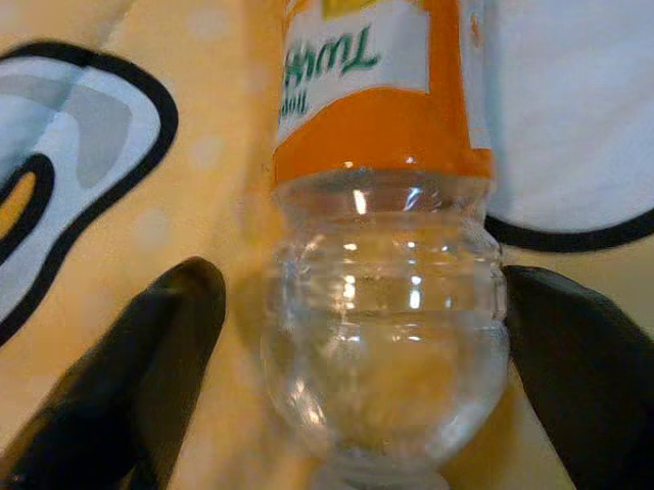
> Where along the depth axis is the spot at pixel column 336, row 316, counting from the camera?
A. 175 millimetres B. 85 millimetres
B. 85 millimetres
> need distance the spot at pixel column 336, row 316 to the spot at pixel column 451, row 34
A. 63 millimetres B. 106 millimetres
A. 63 millimetres
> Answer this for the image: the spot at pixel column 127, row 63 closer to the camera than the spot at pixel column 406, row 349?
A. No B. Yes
A. No
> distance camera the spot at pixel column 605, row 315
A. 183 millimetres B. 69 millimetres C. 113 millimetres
B. 69 millimetres
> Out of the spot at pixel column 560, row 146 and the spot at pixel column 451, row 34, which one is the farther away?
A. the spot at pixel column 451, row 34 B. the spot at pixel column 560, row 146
B. the spot at pixel column 560, row 146
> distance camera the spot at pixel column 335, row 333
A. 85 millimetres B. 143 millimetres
A. 85 millimetres
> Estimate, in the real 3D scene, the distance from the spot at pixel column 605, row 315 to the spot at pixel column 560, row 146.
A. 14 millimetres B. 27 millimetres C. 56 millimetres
C. 56 millimetres
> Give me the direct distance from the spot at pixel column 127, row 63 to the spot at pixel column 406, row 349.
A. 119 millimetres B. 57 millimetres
A. 119 millimetres
